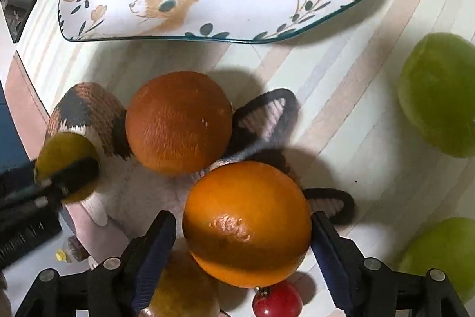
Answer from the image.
Edge to edge, the big orange at pixel (247,230) spans 2.2 inches.
The big orange at pixel (247,230) sits 3.5 inches from the camera.
